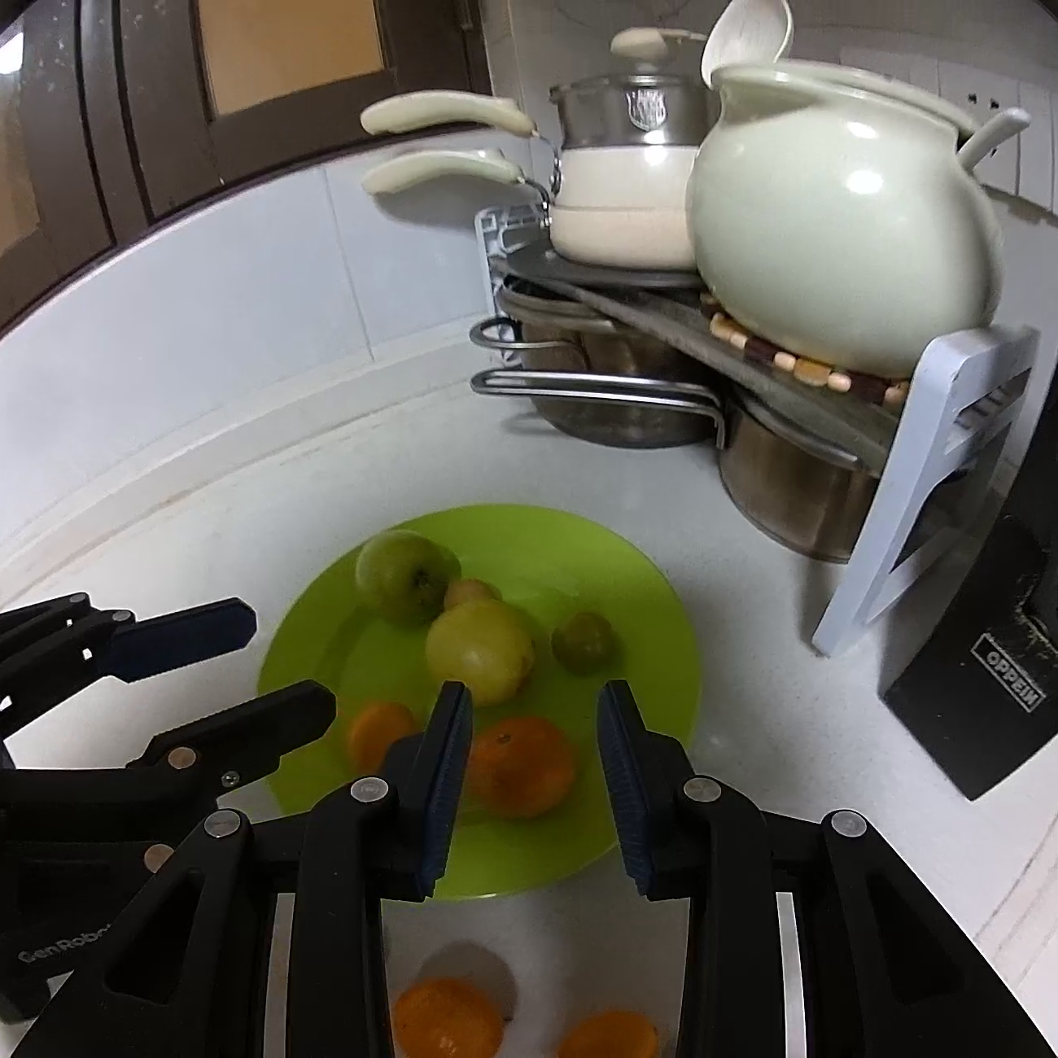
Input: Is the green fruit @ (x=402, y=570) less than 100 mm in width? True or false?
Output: True.
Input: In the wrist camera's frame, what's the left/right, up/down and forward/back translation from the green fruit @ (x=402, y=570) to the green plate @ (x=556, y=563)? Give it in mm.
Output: 77 mm to the right, then 3 mm up, then 37 mm forward.
